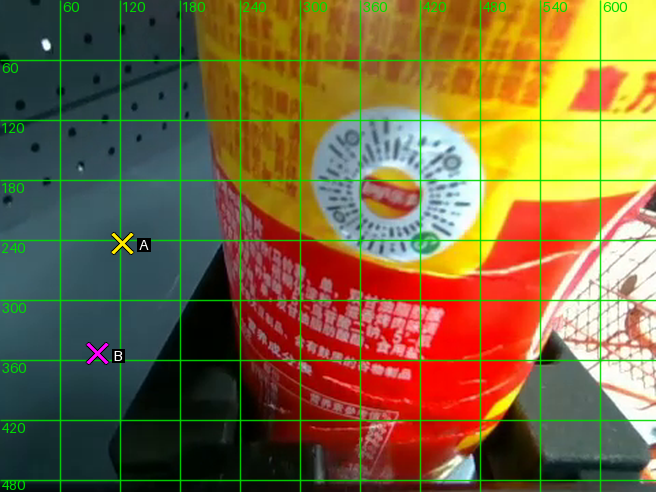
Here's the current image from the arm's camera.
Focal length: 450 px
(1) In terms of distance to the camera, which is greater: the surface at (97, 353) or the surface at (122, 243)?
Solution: surface at (122, 243)
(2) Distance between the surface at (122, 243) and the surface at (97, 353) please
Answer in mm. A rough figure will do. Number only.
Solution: 76
